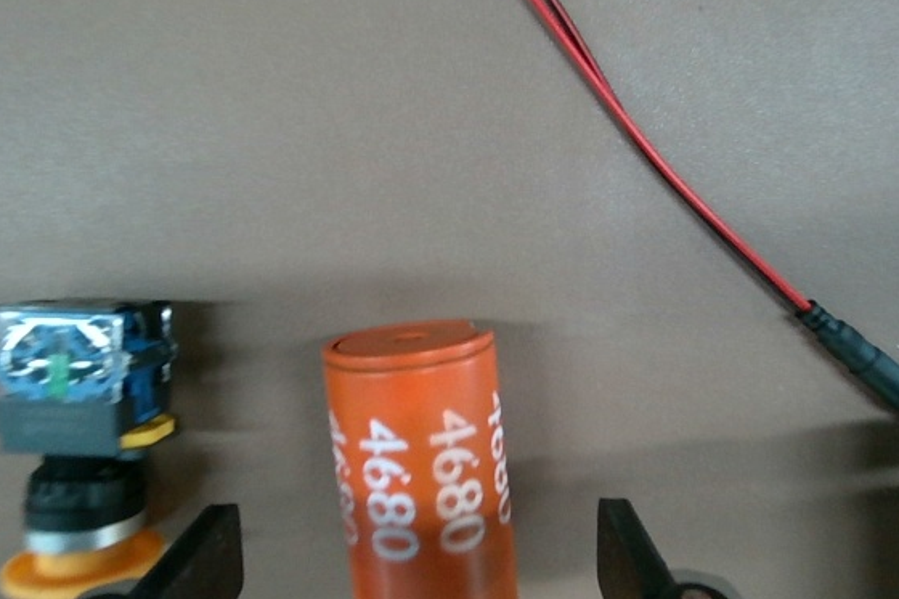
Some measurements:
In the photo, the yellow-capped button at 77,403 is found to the left of the gripper.
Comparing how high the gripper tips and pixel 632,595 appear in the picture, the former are higher.
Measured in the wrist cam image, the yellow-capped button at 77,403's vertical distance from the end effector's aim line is 1.2 in up.
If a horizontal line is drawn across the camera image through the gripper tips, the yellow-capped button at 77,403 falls above it.
